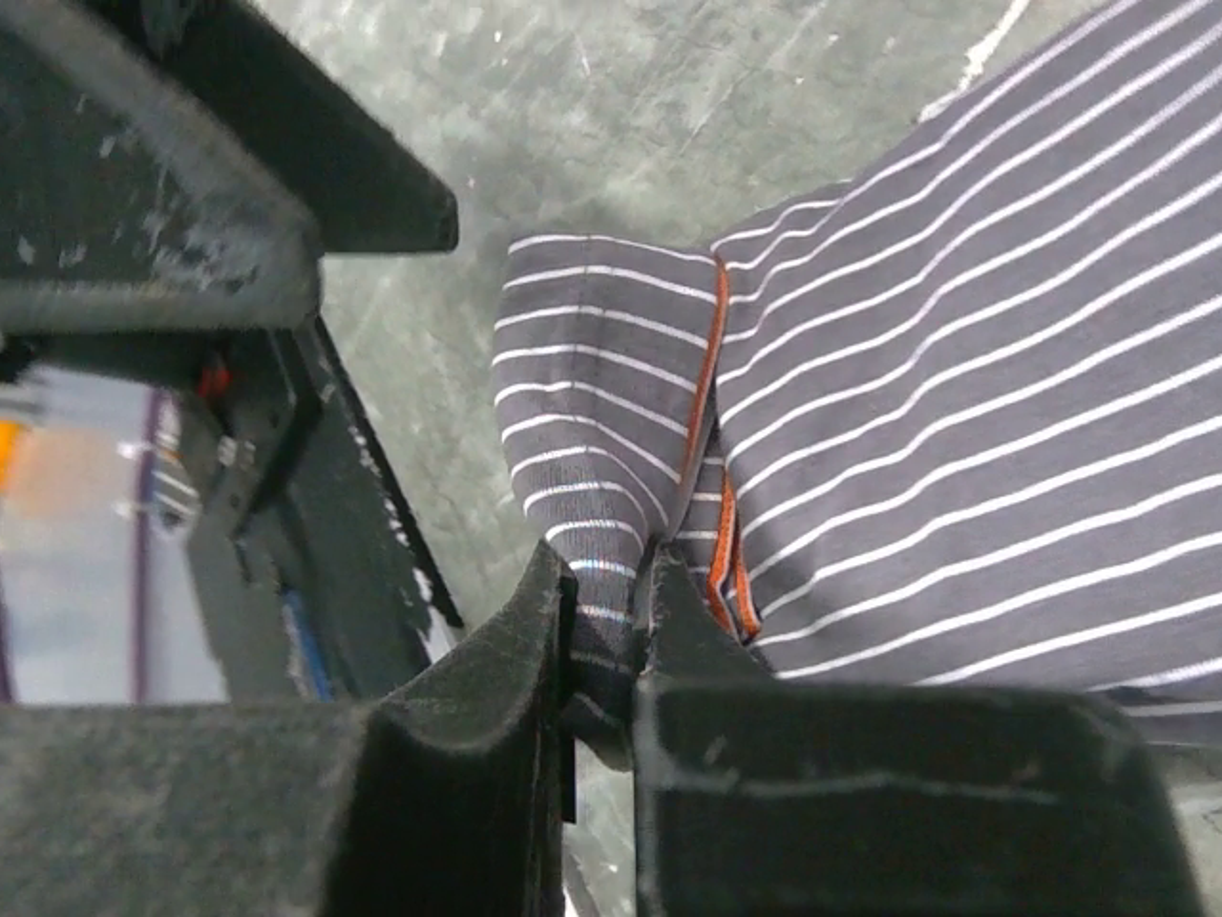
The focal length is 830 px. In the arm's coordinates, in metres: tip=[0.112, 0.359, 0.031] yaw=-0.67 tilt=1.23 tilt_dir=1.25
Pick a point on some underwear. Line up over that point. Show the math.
Underwear: at (1096, 362)
Going straight down, the gripper lands at: (668, 562)
Offset right in the picture ≈ 0.077 m
Offset up in the picture ≈ 0.022 m
Picture right, in the arm's axes = (cos(yaw), sin(yaw)) = (cos(-0.67), sin(-0.67)) = (0.784, -0.621)
Picture up, in the arm's axes = (-sin(yaw), cos(yaw)) = (0.621, 0.784)
Move = offset right × picture right + offset up × picture up = 0.077 × (0.784, -0.621) + 0.022 × (0.621, 0.784) = (0.074, -0.031) m
Goal = tip + move = (0.112, 0.359) + (0.074, -0.031) = (0.186, 0.328) m
Distance to move = √(0.074² + (-0.031)²) = 0.080 m
Lined up before moving (within 0.02 m)? 0.080 ≥ 0.02, so no
